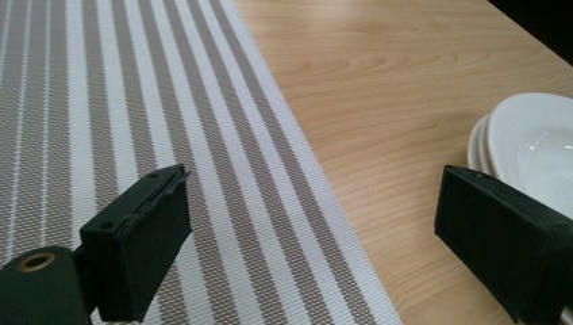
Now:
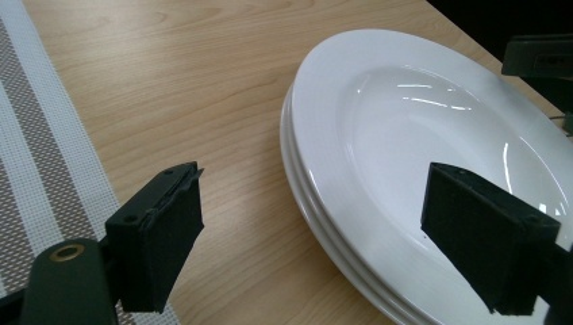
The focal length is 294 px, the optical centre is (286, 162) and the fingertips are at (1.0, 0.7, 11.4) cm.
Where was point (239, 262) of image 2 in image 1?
[423, 272]
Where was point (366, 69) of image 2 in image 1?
[538, 127]
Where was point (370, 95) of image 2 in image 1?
[540, 153]
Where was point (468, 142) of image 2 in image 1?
out of view
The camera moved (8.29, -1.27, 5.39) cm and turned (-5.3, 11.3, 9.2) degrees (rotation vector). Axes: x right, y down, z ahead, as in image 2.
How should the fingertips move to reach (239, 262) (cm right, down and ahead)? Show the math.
In image 1: (423, 272)
Lens distortion: small
With the camera's turn undone = (423, 272) rotated by (5.3, -11.3, -9.2) degrees = (367, 219)
Shift in x = 367 − 239 = 128 px
Pixels from centre = 367 − 286 = 81 px
Depth = (focal length × move right − pixels from centre × move ahead) ÷ shift = (294 × 8.29 − 81 × 5.39) ÷ 128 = (2437.26 − 436.59) ÷ 128 = 2000.67 ÷ 128 = 15.6 cm
Right of the camera = (x − centre x) × depth ÷ focal length = (239 − 286) × 15.6 ÷ 294 = -2.5 cm
Down from the camera = (y − centre y) × depth ÷ focal length = (262 − 162) × 15.6 ÷ 294 = 5.3 cm
From the fingertips = (right, down, depth) − fingertips = (-2.5, 5.3, 15.6) − (1.0, 0.7, 11.4) = (-3.5, 4.6, 4.2) cm
Between the fingers? no
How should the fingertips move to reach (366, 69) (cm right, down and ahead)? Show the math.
In image 1: (538, 127)
Lens distortion: small
With the camera's turn undone = (538, 127) rotated by (5.3, -11.3, -9.2) degrees = (445, 74)
Shift in x = 445 − 366 = 79 px
Pixels from centre = 445 − 286 = 159 px
Depth = (focal length × move right − pixels from centre × move ahead) ÷ shift = (294 × 8.29 − 159 × 5.39) ÷ 79 = (2437.26 − 857.01) ÷ 79 = 1580.25 ÷ 79 = 20.0 cm
Right of the camera = (x − centre x) × depth ÷ focal length = (366 − 286) × 20.0 ÷ 294 = 5.4 cm
Down from the camera = (y − centre y) × depth ÷ focal length = (69 − 162) × 20.0 ÷ 294 = -6.3 cm
From the fingertips = (right, down, depth) − fingertips = (5.4, -6.3, 20.0) − (1.0, 0.7, 11.4) = (4.4, -7.0, 8.6) cm
Between the fingers? no
